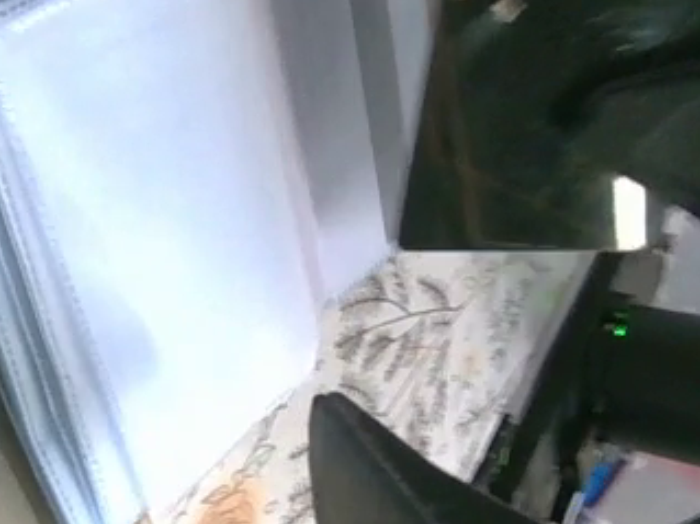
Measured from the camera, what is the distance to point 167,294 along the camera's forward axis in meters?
0.160

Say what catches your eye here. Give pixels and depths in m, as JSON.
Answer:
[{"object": "dark green VIP card", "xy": [600, 12], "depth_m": 0.177}]

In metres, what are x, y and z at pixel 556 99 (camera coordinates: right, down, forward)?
(0.037, -0.030, 0.187)

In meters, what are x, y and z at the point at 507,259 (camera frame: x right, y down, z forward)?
(0.054, -0.001, 0.352)

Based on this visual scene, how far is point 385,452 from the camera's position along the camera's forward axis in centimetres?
11.4

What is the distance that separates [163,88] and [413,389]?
0.554 feet

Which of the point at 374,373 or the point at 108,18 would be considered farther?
the point at 374,373

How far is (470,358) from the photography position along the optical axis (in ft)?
1.101

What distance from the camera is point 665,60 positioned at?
0.184 m

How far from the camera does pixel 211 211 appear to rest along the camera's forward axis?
0.167 metres

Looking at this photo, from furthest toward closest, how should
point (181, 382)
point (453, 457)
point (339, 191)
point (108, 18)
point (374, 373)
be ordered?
point (453, 457) → point (374, 373) → point (339, 191) → point (181, 382) → point (108, 18)

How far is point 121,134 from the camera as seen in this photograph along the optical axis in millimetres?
145

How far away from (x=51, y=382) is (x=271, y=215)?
5.9 centimetres

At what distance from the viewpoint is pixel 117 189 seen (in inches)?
5.72

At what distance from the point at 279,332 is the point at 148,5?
0.074m

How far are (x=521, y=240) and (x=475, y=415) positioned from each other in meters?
0.160

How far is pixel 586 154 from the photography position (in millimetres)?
187

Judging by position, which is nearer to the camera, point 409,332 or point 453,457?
point 409,332
